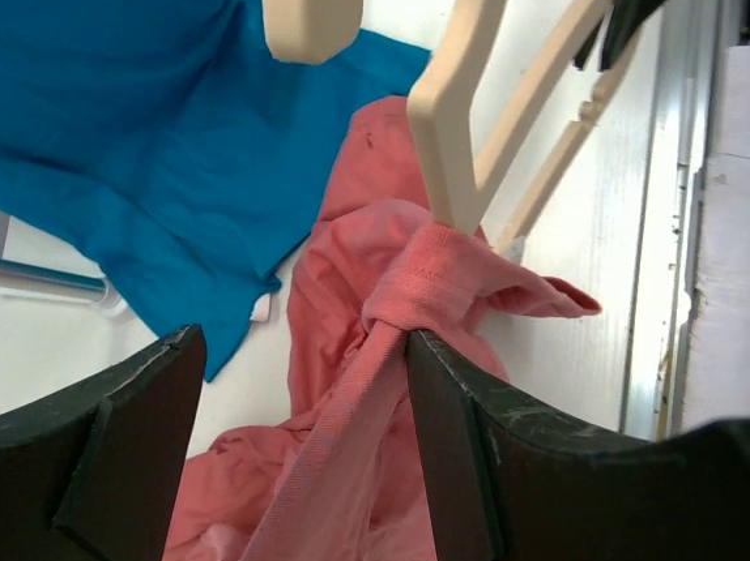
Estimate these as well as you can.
| the red fabric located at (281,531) offset left or right of the fingertips (millimeters; use signs: + is right) | -5 |
